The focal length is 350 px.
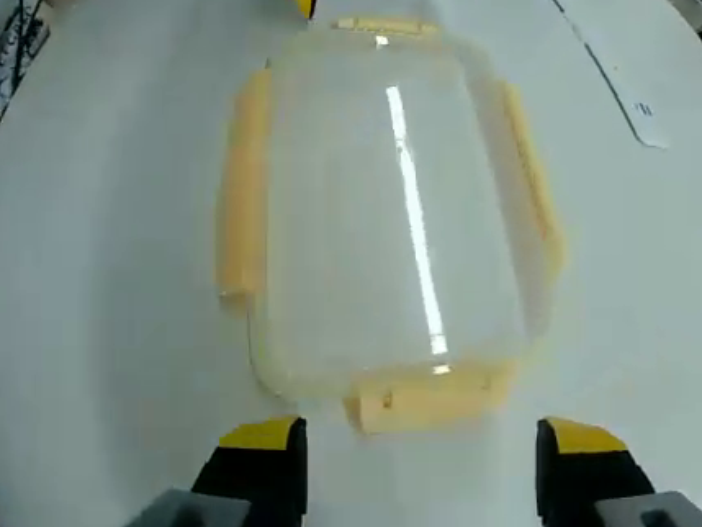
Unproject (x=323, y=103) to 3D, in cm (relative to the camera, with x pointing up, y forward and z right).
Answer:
(8.5, 17.2, -1.8)

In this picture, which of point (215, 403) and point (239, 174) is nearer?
point (215, 403)

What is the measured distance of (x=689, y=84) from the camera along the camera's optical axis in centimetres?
24.8

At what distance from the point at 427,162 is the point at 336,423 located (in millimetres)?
128

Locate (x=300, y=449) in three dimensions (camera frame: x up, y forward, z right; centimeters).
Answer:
(-5.5, 9.3, -1.8)

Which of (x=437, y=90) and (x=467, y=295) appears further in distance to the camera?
(x=437, y=90)

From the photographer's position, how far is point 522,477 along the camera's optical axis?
0.404 ft

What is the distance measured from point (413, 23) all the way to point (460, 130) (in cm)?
10.2

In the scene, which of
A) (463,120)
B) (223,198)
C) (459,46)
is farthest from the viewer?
(459,46)

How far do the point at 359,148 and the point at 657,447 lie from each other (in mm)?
251

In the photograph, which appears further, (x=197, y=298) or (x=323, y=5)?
(x=323, y=5)

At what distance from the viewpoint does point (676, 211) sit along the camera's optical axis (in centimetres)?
17.4

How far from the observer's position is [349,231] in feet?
0.499

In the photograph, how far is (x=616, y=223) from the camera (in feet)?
0.540

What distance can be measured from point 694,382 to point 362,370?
0.756ft

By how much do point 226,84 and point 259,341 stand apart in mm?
144

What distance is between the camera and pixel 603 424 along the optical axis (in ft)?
0.428

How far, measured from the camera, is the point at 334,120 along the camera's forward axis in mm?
169

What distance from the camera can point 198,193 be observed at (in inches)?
6.05

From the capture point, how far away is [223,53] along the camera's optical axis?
0.595ft

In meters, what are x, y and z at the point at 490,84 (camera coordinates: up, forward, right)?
(0.117, 0.187, 0.084)

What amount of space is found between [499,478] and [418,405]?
5.5cm

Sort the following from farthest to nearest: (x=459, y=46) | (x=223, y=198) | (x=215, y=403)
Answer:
1. (x=459, y=46)
2. (x=223, y=198)
3. (x=215, y=403)
